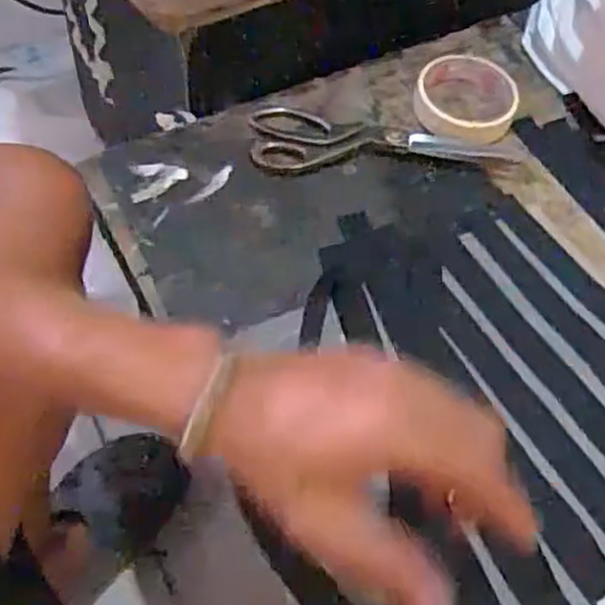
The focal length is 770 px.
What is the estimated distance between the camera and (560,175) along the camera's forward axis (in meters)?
0.66

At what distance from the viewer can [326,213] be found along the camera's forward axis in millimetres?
599

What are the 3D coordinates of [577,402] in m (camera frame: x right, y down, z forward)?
(0.186, 0.065, 0.539)

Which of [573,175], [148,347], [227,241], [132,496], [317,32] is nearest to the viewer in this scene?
[148,347]

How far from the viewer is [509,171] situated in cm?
63.6

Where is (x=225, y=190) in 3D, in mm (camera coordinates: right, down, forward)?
(-62, -91, 605)

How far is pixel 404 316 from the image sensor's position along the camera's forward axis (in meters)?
0.55

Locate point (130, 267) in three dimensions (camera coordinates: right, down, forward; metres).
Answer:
(-0.126, -0.028, 0.560)

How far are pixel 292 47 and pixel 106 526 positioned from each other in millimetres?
524

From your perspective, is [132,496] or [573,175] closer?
[573,175]

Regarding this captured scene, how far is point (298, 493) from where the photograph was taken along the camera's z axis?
336 millimetres

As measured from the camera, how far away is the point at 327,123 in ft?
2.10

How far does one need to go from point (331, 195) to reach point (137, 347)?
286 mm

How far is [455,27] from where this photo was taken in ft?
2.46

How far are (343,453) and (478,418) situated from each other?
6.2 cm

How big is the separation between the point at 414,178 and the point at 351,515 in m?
0.35

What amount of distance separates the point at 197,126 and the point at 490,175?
0.25 metres

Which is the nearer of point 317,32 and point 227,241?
point 227,241

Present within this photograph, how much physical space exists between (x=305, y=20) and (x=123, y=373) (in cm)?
50.2

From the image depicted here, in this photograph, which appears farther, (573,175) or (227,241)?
(573,175)

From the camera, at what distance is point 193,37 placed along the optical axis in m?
0.73

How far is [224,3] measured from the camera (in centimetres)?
69.6

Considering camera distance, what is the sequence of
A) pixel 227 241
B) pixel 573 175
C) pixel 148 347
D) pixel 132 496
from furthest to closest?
pixel 132 496 > pixel 573 175 > pixel 227 241 > pixel 148 347
